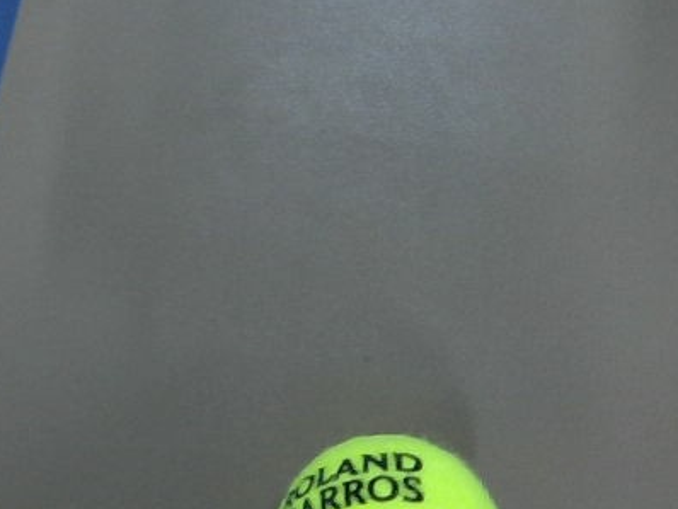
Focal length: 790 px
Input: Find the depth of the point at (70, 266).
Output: approx. 27 cm
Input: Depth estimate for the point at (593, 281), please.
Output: approx. 29 cm
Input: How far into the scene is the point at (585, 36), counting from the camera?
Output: approx. 30 cm
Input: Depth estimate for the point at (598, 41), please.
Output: approx. 30 cm
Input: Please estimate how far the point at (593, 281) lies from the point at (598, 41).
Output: approx. 9 cm
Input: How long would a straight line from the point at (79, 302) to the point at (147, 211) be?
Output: approx. 4 cm
